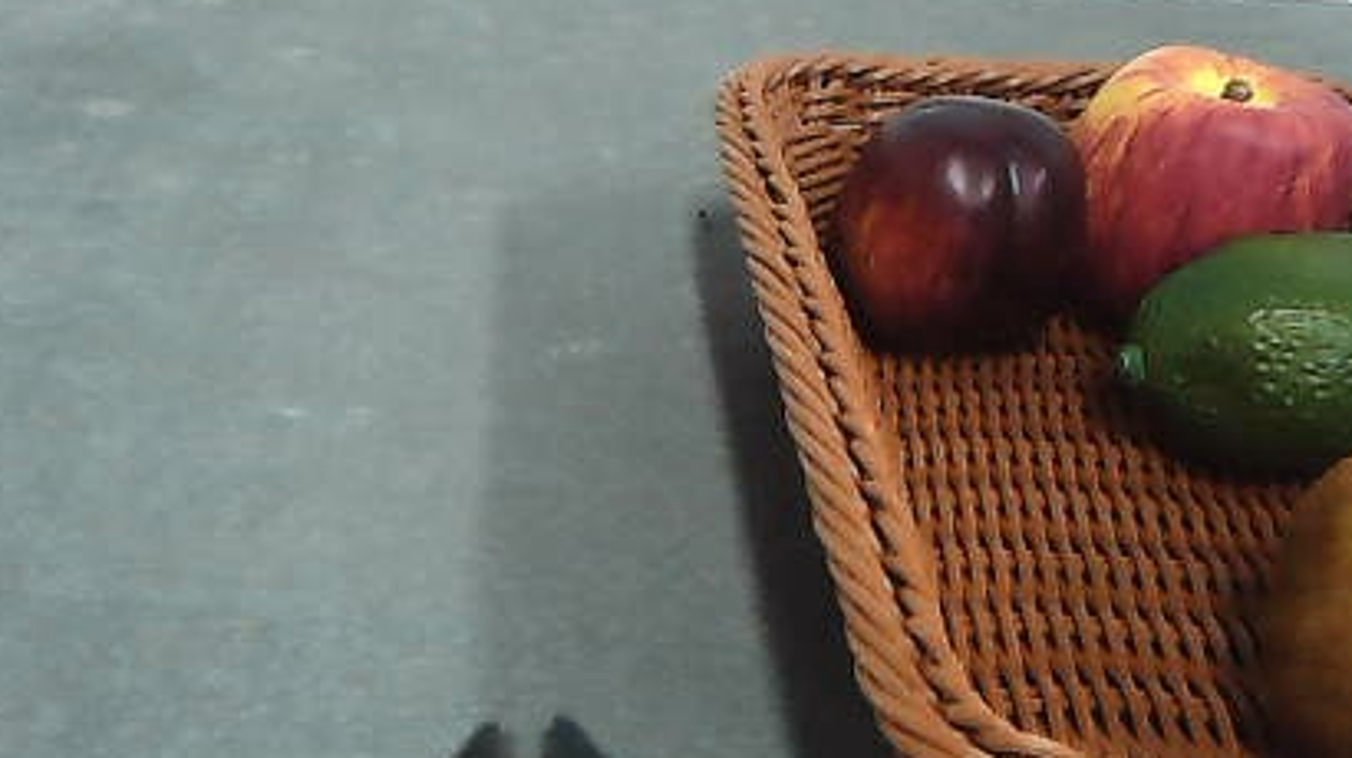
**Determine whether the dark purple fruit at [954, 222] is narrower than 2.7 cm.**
no

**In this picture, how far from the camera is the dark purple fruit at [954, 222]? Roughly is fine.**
~36 cm

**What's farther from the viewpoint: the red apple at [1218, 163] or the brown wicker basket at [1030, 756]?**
the red apple

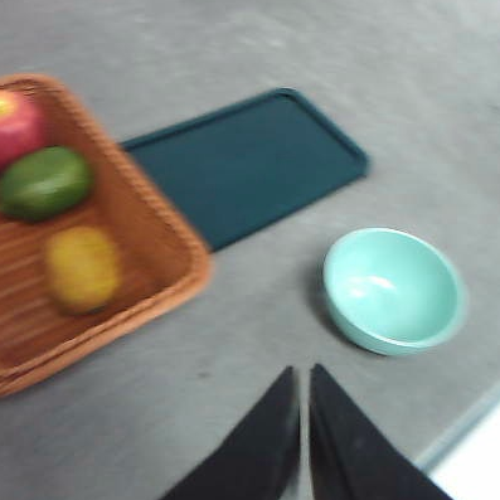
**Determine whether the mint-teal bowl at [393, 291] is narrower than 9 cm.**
no

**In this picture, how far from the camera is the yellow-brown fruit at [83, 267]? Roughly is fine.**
~43 cm

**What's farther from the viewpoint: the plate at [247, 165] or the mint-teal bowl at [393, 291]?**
the plate

